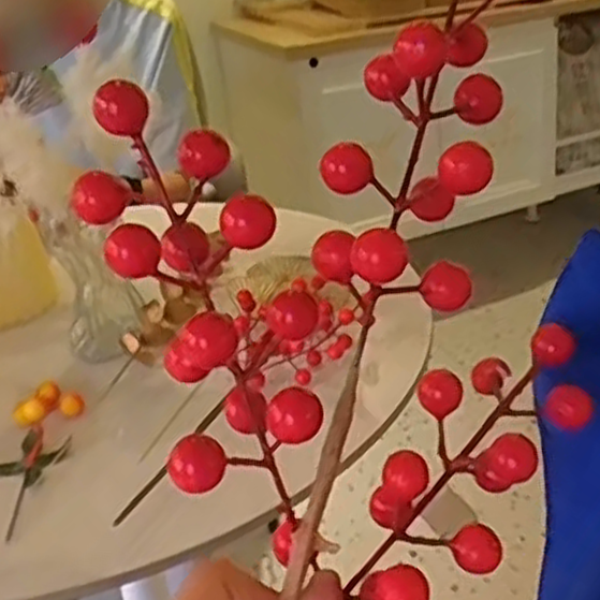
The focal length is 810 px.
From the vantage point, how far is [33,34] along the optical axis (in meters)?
0.800

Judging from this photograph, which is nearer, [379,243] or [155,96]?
[379,243]

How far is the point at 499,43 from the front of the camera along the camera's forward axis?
188.0 centimetres

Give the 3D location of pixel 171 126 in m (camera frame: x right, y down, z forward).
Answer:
(-0.220, -0.297, 1.388)

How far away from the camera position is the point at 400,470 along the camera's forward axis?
229 mm

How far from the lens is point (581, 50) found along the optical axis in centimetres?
244.8

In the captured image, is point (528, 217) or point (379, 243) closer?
point (379, 243)

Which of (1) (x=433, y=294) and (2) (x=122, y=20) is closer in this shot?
(1) (x=433, y=294)

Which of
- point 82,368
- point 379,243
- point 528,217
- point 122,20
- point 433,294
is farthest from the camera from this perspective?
point 528,217

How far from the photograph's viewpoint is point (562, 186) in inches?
87.73

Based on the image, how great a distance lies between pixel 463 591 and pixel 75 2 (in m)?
1.077

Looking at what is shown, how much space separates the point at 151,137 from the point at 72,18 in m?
0.547

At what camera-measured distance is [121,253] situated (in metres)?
0.201

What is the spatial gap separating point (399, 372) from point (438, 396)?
2.650ft

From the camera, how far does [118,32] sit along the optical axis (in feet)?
4.235

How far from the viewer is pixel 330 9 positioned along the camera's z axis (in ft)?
6.718

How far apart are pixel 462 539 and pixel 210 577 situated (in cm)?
7.1

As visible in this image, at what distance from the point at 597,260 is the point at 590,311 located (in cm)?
1.8

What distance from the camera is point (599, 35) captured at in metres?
2.439

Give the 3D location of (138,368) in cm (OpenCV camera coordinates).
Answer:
(-13.9, 5.9, 71.8)

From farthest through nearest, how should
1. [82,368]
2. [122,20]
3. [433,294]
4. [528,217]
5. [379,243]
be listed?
1. [528,217]
2. [122,20]
3. [82,368]
4. [433,294]
5. [379,243]

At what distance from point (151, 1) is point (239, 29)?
0.772m

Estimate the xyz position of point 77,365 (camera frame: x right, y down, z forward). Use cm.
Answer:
(-19.5, 5.7, 73.4)
